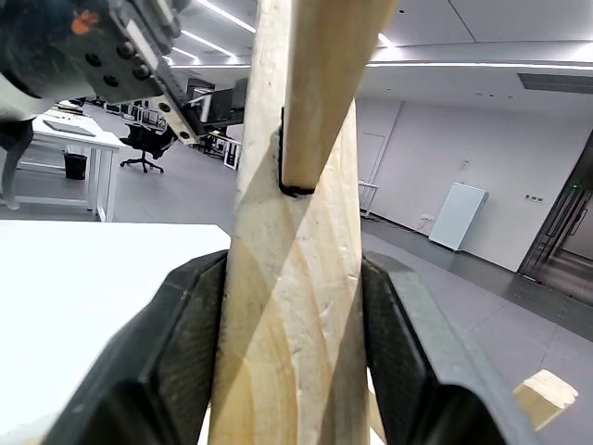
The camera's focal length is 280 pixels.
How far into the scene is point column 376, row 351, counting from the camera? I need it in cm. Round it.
Around 8 centimetres.
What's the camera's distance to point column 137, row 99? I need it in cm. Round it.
It's roughly 15 centimetres from the lens.
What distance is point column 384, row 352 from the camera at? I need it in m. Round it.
Looks like 0.07 metres.
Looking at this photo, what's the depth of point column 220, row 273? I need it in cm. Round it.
Around 9 centimetres.
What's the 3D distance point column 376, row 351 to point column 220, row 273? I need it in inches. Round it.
approx 2 inches
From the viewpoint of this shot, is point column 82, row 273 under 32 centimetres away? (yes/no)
No.
